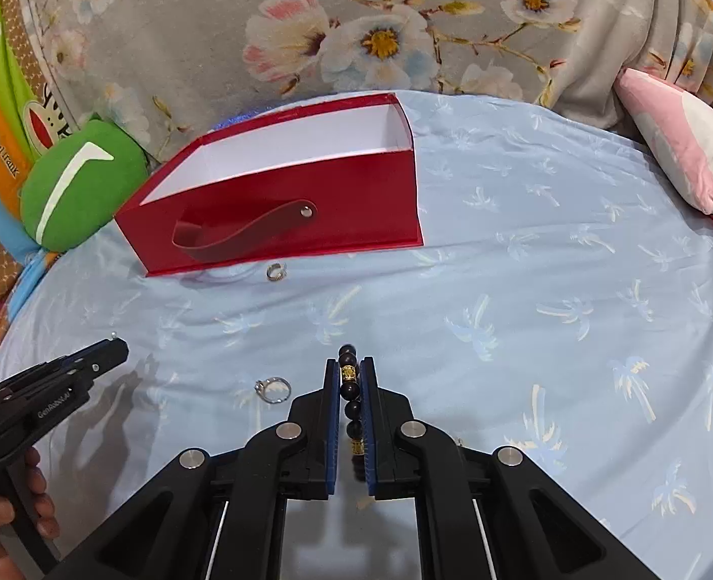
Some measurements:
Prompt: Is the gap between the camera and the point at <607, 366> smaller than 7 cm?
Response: No

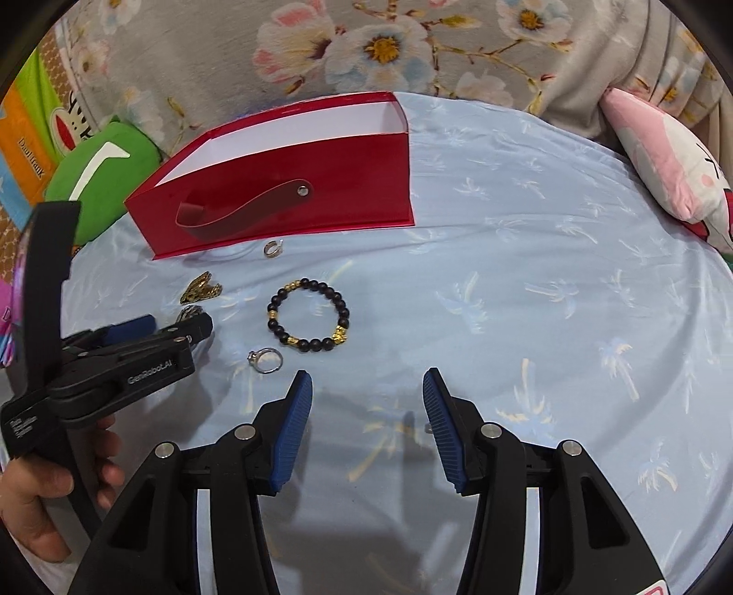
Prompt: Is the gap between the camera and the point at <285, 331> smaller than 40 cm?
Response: Yes

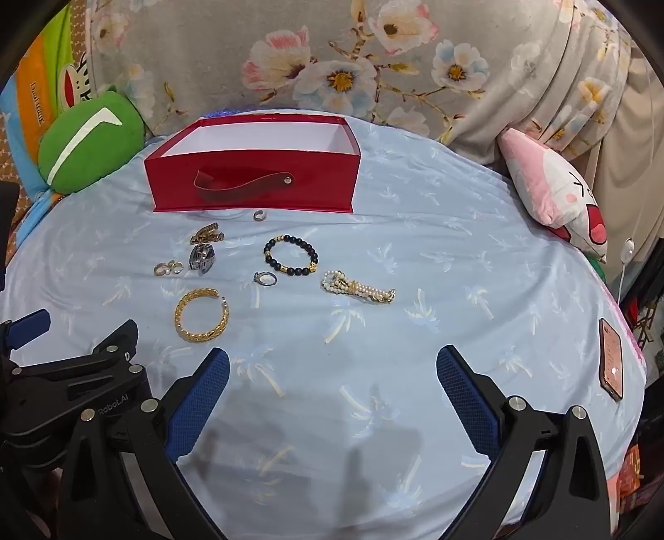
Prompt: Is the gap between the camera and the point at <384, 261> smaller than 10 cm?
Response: No

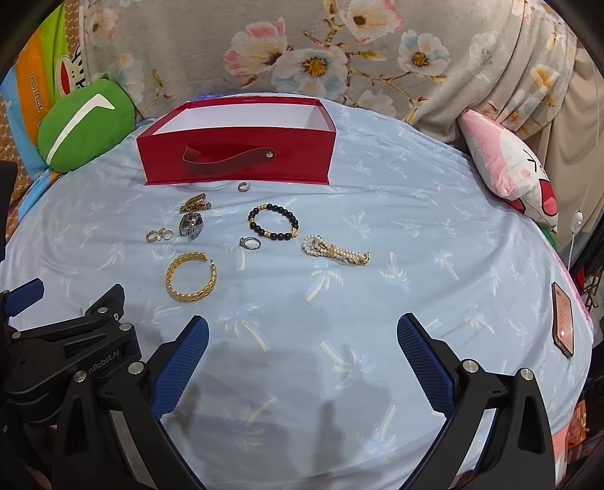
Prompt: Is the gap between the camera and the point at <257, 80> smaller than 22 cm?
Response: No

